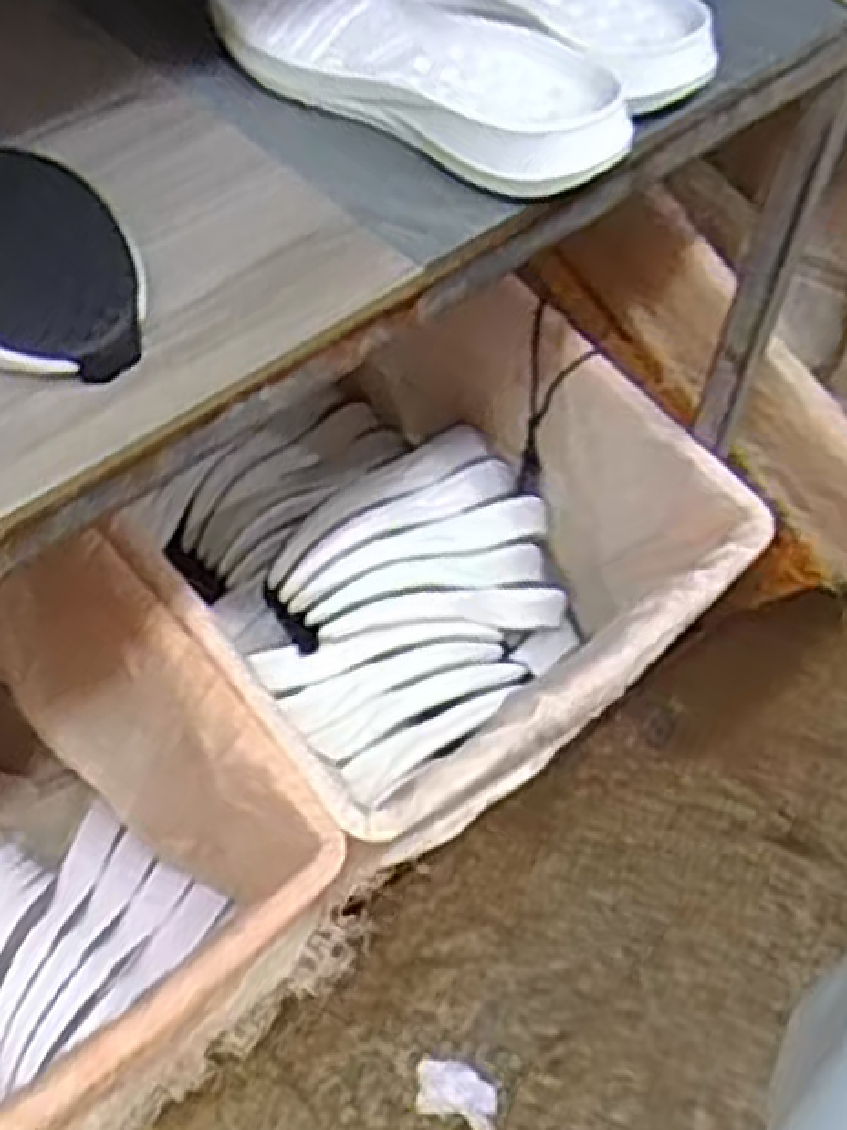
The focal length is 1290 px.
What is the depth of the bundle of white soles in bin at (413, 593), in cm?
124.3
